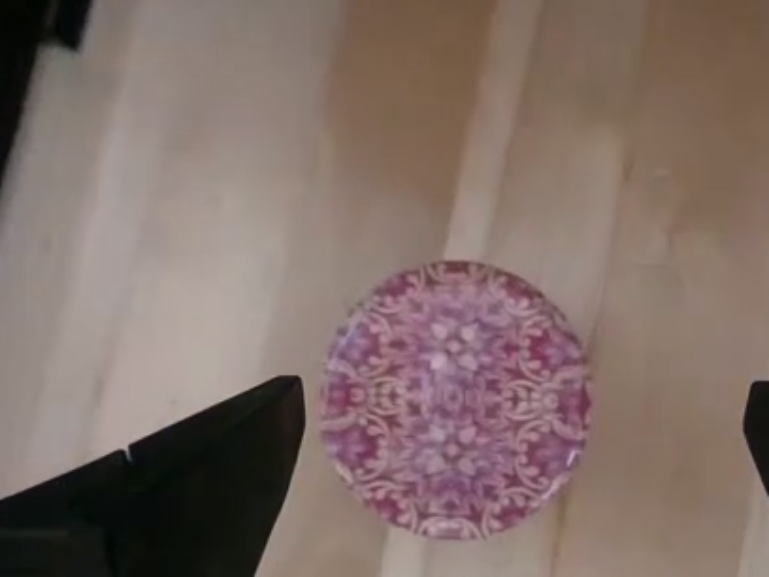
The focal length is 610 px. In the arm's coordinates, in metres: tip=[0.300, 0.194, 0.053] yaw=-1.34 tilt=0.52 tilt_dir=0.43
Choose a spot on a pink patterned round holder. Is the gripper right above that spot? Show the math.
Pink patterned round holder: pixel (457, 374)
Going straight down, the gripper lands at: (524, 404)
Error right in the picture: about -0.015 m
Error up in the picture: about 0.007 m
Picture right, in the arm's axes = (cos(yaw), sin(yaw)) = (cos(-1.34), sin(-1.34)) = (0.229, -0.973)
Picture up, in the arm's axes = (-sin(yaw), cos(yaw)) = (0.973, 0.229)
Move = error right * picture right + error up * picture up = -0.015 * (0.229, -0.973) + 0.007 * (0.973, 0.229) = (0.003, 0.016) m
New position = tip + move = (0.300, 0.194) + (0.003, 0.016) = (0.303, 0.210) m
Distance to move = sqrt(0.003^2 + 0.016^2) = 0.016 m
Lined up (within 0.02 m)? 0.016 < 0.02, so yes
